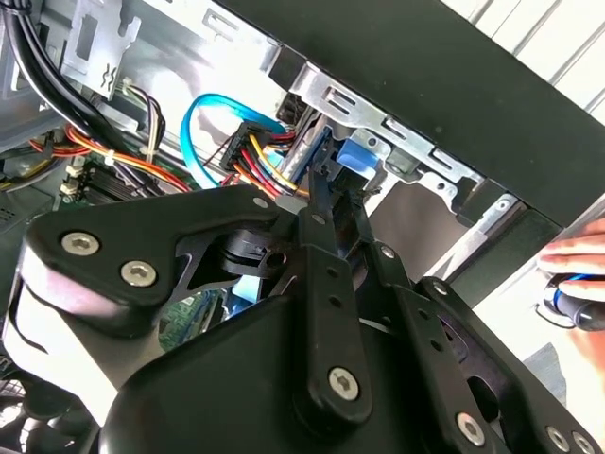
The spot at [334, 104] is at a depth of 5.3 inches.
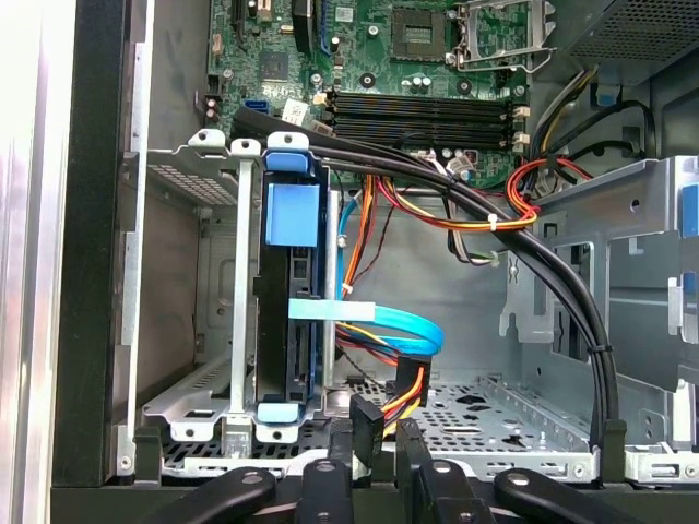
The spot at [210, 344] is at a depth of 12.9 inches.
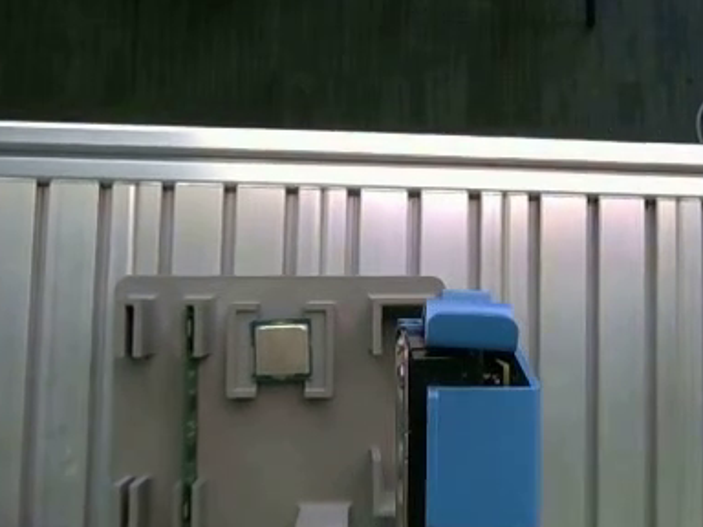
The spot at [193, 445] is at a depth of 17.8 inches.
